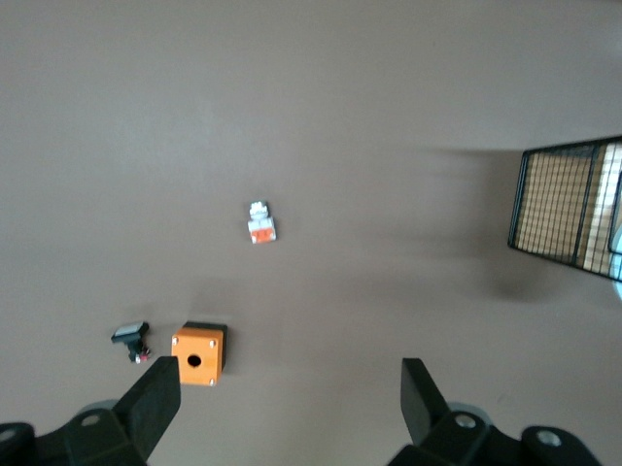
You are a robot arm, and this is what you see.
point-to-point distance the box near column 199, row 354–point column 444, row 35: 61.6 centimetres
distance camera to the box near column 199, row 354: 57.8 centimetres
depth order point column 408, row 20 vs point column 315, row 376 - farther: Point column 315, row 376
